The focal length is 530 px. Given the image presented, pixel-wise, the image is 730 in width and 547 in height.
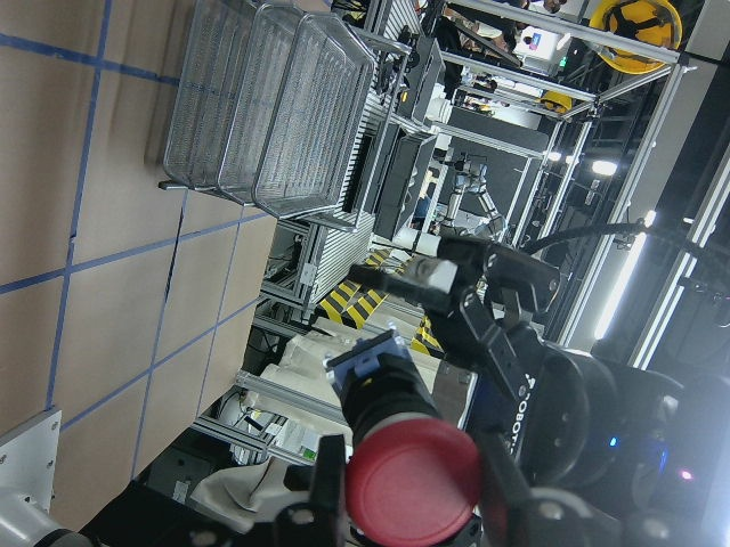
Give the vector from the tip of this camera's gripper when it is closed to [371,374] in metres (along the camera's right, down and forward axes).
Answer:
(-0.011, -0.023, 0.024)

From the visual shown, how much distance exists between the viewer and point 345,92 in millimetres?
904

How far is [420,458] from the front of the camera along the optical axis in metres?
0.121

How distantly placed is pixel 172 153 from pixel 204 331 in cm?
47.0

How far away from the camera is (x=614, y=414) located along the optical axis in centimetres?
24.8

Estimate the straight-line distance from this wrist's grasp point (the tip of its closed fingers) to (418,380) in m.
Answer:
0.030

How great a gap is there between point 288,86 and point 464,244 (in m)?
0.510

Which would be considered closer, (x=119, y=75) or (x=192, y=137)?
(x=119, y=75)

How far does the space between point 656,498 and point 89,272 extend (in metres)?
0.654

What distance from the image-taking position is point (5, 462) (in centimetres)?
61.4

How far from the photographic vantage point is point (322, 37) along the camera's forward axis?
727 mm

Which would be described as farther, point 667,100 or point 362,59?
point 667,100

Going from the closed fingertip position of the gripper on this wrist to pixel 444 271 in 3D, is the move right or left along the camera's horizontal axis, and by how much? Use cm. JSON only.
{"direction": "right", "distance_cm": 2.0}

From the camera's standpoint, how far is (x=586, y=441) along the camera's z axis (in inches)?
9.46

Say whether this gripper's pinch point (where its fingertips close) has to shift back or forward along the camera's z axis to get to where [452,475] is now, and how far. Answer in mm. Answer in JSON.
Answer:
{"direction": "back", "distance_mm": 40}

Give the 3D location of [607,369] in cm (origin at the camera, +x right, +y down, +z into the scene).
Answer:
(11.7, 4.6, 25.8)

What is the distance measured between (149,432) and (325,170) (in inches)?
23.50

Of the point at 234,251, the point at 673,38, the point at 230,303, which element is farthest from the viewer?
the point at 673,38

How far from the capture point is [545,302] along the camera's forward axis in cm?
24.8

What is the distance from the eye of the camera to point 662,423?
0.252m

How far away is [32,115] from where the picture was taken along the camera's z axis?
1.644 feet

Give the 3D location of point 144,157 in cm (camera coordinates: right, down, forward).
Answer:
(-29.5, -15.6, 69.7)

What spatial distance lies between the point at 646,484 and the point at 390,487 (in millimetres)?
173

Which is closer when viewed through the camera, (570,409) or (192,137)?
(570,409)

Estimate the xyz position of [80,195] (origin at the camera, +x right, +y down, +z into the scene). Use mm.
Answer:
(-328, -92, 602)

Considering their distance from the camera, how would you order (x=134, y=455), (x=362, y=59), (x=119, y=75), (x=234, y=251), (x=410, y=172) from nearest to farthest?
1. (x=119, y=75)
2. (x=362, y=59)
3. (x=134, y=455)
4. (x=234, y=251)
5. (x=410, y=172)

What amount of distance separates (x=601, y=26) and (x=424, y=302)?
6.184 ft
